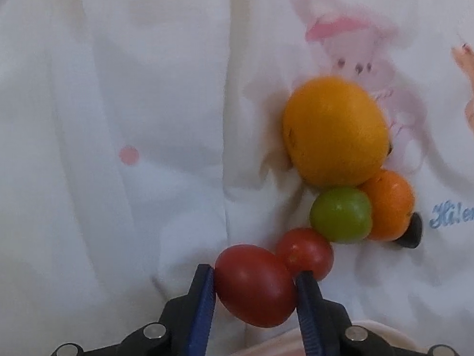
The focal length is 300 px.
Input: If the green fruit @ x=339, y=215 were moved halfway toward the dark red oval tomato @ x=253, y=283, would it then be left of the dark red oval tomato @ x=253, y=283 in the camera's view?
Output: no
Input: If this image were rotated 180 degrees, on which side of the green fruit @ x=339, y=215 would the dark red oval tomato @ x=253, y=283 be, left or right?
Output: right
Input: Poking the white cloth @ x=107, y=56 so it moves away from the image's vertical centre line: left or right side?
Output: right
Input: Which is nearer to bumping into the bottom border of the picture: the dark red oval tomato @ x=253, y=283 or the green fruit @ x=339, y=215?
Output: the dark red oval tomato
